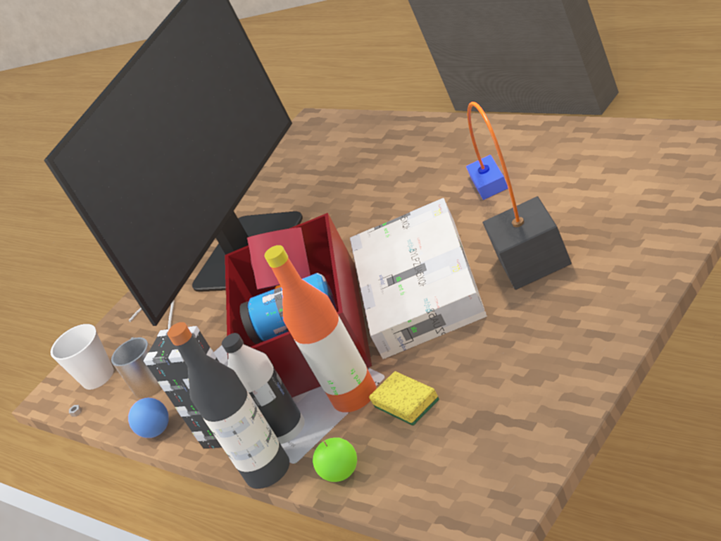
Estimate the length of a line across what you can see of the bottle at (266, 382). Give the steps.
Actual span ~ 5.2 cm
Edge pixels: (249, 394), (277, 375)
Span in pixels = sqrt((277 - 249)**2 + (394 - 375)**2) = 34 px
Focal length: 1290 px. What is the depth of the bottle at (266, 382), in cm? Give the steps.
Depth = focal length * actual span / span in pixels = 1290 * 5.2 / 34 = 197.3 cm
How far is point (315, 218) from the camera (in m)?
2.27
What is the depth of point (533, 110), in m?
3.73
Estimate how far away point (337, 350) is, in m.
1.96
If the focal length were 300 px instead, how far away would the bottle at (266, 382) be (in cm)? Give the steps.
Depth = focal length * actual span / span in pixels = 300 * 5.2 / 34 = 45.9 cm
